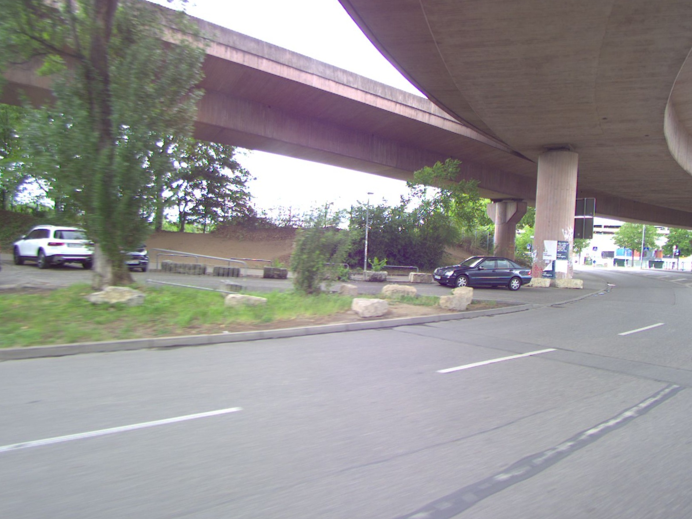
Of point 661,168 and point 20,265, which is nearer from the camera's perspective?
point 20,265

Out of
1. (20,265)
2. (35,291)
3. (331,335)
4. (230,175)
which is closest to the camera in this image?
(331,335)

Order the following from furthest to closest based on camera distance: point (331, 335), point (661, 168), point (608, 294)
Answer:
point (661, 168), point (608, 294), point (331, 335)

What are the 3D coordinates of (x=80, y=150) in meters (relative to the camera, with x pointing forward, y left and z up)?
(9.57, 5.80, 2.31)

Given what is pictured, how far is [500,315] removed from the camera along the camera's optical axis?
39.6ft

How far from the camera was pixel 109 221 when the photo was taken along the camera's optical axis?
406 inches

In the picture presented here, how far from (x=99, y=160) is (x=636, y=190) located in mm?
37269

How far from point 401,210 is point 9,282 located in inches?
784

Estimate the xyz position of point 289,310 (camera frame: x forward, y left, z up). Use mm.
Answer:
(10322, 1351, -1167)

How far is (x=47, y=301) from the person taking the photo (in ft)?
29.8

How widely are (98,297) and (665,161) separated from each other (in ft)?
94.3

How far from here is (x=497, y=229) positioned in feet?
139

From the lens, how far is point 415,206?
25359 mm

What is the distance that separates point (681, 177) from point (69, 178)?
3338cm

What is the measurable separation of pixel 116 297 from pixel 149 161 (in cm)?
317

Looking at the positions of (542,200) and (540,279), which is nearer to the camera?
(540,279)

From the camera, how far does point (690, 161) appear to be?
26.8 metres

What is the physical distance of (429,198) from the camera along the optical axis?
24.9 metres

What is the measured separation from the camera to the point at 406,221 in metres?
25.6

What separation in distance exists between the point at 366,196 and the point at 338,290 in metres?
11.5

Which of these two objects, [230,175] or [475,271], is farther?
[230,175]

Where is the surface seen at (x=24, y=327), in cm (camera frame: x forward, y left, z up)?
(722, 531, -108)

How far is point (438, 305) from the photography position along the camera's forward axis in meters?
12.7
